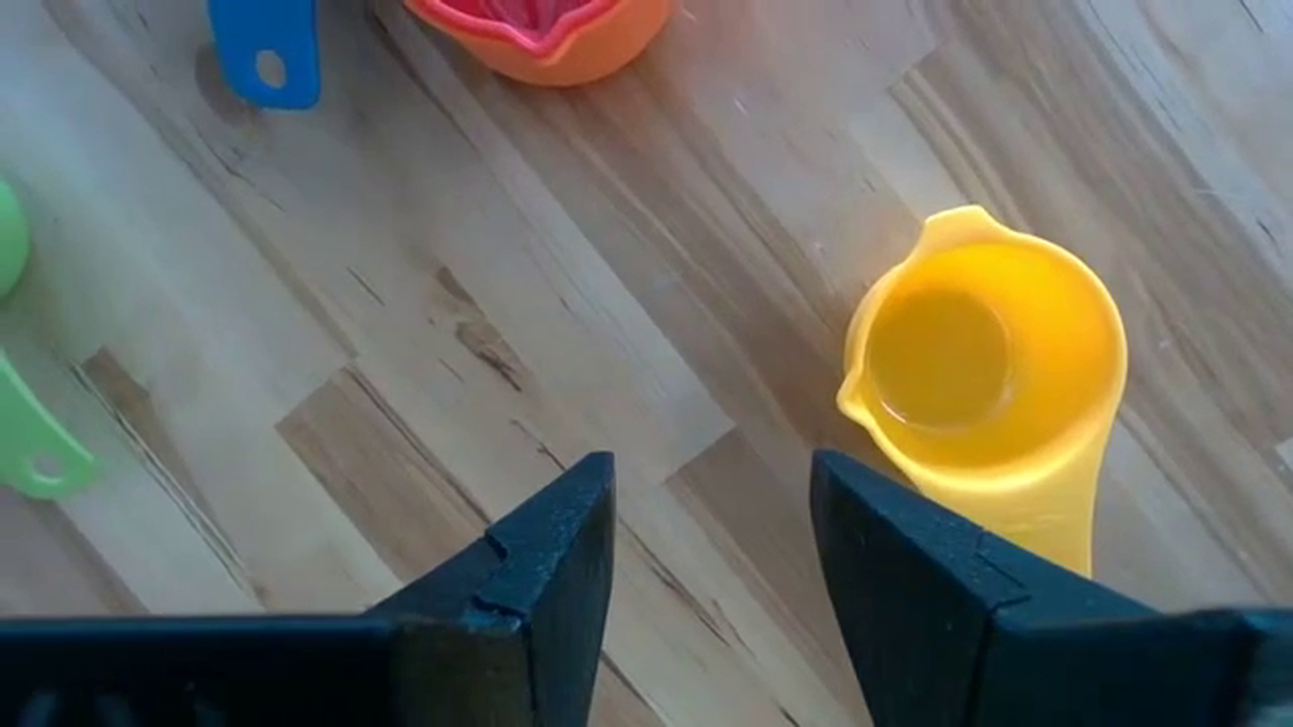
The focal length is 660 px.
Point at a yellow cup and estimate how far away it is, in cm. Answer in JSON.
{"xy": [984, 356], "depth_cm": 21.1}
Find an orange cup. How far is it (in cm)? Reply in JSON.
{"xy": [562, 53], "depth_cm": 16.7}
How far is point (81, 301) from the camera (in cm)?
23.8
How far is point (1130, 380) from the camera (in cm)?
21.2
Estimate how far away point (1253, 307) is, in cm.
20.7
